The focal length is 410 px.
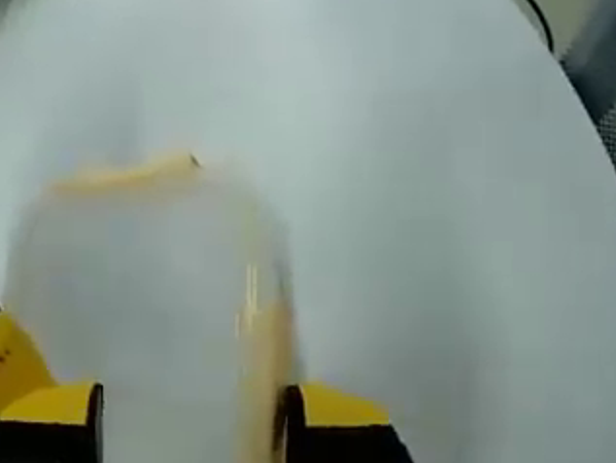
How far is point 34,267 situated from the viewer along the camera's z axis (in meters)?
0.22

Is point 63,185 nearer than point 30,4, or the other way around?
point 63,185

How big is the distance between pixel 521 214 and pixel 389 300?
0.270 ft

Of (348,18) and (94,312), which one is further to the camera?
(348,18)

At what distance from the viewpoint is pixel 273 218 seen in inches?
8.21

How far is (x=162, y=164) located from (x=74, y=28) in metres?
0.21

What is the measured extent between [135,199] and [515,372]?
22.5 cm

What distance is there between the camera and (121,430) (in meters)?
0.17

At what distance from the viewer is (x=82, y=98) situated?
26.7 cm

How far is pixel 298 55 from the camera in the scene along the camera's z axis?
0.25 meters

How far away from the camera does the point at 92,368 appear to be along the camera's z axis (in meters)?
0.19

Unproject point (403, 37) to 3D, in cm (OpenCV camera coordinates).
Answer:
(6.8, -12.1, 24.3)

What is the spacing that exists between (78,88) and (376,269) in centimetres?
25.9

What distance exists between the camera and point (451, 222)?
0.20 m

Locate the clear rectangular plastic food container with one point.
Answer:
(146, 376)

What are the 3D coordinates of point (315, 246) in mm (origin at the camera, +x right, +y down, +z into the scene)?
(4, 7, 201)

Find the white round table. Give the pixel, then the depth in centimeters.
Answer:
(438, 106), 22.0 centimeters

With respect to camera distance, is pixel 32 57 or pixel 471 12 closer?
pixel 471 12

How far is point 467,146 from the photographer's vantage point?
20.9 cm
